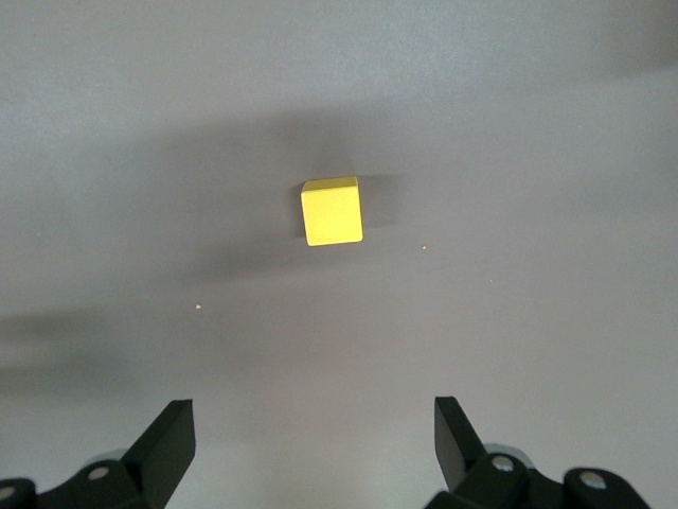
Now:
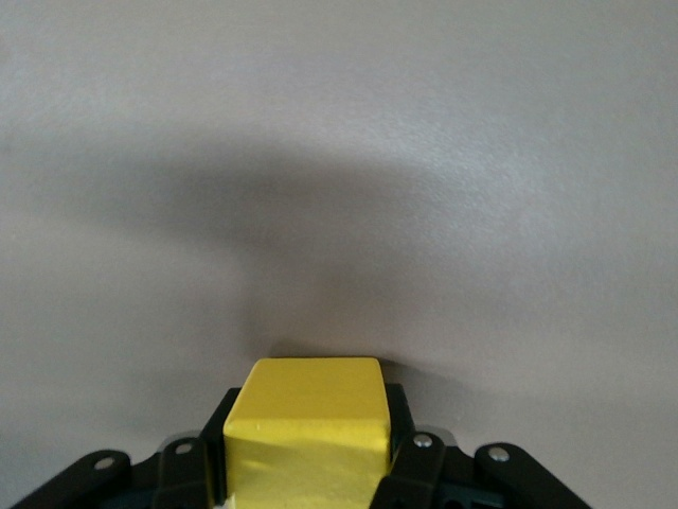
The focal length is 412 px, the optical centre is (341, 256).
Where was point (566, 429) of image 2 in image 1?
[440, 172]
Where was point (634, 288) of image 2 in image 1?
[442, 102]
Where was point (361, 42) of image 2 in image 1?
[296, 47]
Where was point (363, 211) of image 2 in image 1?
[323, 114]
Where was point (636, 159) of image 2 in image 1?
[421, 49]
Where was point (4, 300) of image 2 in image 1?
[199, 207]
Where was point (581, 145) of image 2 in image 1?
[397, 52]
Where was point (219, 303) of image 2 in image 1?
[282, 174]
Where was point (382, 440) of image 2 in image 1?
[354, 186]
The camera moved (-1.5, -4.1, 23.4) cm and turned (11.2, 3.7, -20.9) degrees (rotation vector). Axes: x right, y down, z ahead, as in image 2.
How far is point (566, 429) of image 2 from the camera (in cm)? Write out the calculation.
Match in image 1: (440, 172)
Lens distortion: small
Without the rotation = (440, 172) rotated by (-11.2, -3.7, 20.9) degrees = (420, 287)
Disparity in x = 420 − 566 = -146 px
Pixels from centre = 420 − 341 = 79 px
Depth = (focal length × move right − pixels from centre × move ahead) / disparity = (412 × (-1.5) − 79 × 23.4) / (-146) = (-618 − 1848.6) / (-146) = -2466.6 / (-146) = 16.9 cm
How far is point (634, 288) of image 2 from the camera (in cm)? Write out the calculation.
Match in image 1: (442, 102)
Lens distortion: small
Without the rotation = (442, 102) rotated by (-11.2, -3.7, 20.9) degrees = (442, 227)
Disparity in x = 442 − 634 = -192 px
Pixels from centre = 442 − 341 = 101 px
Depth = (focal length × move right − pixels from centre × move ahead) / disparity = (412 × (-1.5) − 101 × 23.4) / (-192) = (-618 − 2363.4) / (-192) = -2981.4 / (-192) = 15.5 cm
